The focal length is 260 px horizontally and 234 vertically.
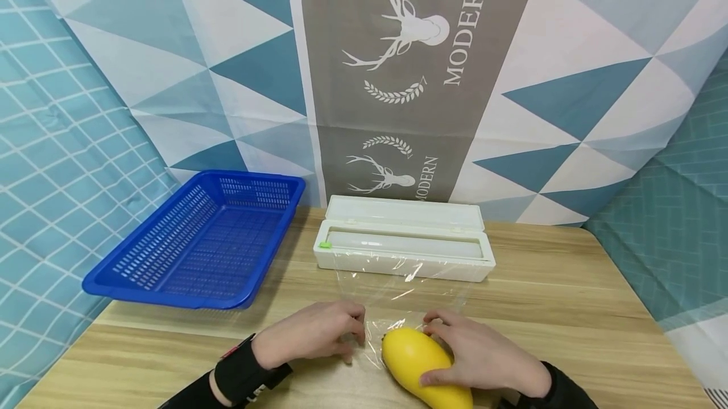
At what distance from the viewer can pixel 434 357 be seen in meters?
0.386

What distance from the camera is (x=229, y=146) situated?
0.590 m

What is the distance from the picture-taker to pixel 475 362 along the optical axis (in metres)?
0.328

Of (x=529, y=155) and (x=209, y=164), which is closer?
(x=529, y=155)

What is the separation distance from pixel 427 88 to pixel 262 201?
1.559ft

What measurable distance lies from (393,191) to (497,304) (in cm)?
32.8

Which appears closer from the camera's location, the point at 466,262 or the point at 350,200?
the point at 466,262

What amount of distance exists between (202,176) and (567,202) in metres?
0.843

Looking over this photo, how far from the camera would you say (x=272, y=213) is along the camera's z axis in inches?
25.89

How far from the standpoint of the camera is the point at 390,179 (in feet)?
1.933

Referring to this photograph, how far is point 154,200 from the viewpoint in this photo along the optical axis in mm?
595

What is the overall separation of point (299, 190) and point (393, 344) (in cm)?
37.6

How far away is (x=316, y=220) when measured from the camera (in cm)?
66.4

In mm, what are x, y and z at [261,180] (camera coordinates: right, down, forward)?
(-264, -63, 640)

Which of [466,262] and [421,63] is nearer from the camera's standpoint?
[421,63]

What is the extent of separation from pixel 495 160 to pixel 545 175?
114mm

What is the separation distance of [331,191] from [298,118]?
0.683 ft

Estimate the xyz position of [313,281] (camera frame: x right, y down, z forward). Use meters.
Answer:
(-0.115, 0.173, 0.532)

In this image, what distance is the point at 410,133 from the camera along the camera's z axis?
49.7 cm

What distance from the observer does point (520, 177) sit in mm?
551

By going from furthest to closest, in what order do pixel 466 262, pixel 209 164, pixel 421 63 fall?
pixel 209 164, pixel 466 262, pixel 421 63

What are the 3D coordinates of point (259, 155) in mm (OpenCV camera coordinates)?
(-248, -120, 591)

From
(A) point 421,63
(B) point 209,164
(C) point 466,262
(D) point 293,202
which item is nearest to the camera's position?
(A) point 421,63
